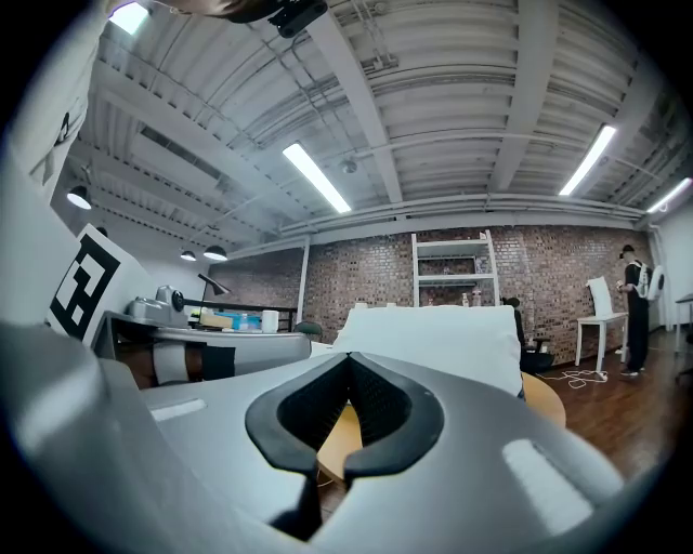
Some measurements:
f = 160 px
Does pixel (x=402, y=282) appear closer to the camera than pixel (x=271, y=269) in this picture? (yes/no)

Yes.

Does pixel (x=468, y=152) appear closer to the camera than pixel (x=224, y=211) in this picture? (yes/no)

Yes.

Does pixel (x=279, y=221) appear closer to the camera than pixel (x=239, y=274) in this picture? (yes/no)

Yes.

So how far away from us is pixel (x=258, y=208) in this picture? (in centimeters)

308 centimeters.

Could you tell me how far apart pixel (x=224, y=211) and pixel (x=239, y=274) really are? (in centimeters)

206 centimeters.

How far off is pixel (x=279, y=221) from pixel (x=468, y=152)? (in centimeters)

372 centimeters.

